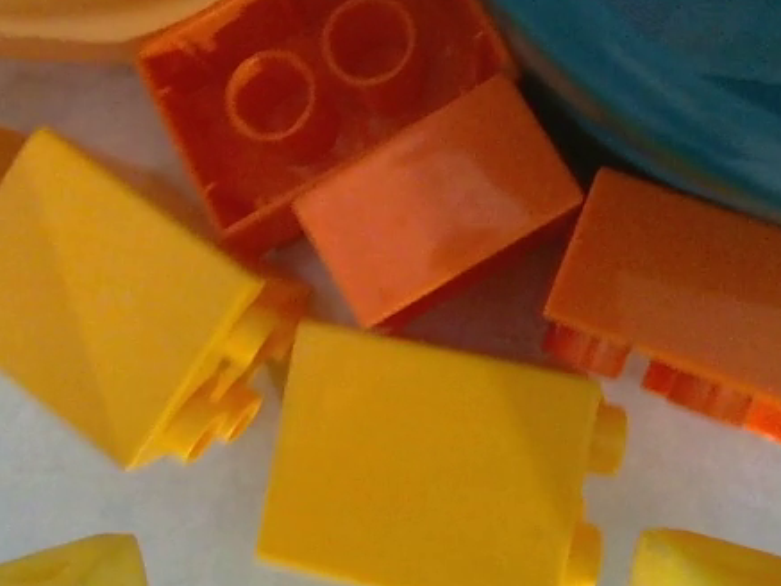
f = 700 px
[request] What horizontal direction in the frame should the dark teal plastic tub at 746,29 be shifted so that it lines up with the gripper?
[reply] Left.
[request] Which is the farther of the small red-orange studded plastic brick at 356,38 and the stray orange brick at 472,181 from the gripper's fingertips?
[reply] The small red-orange studded plastic brick.
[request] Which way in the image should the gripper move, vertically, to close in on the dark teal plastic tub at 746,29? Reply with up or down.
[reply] Up.
